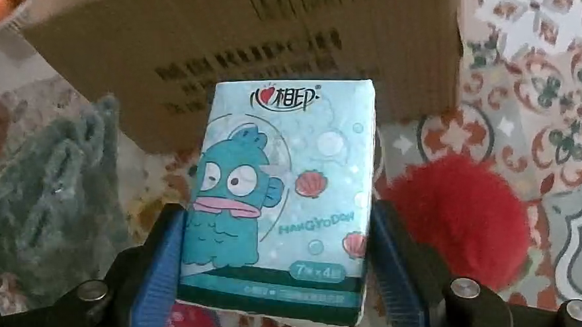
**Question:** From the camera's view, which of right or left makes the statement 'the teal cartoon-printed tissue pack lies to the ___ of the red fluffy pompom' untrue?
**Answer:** right

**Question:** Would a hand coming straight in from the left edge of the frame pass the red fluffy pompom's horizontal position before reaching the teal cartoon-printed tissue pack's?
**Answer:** no

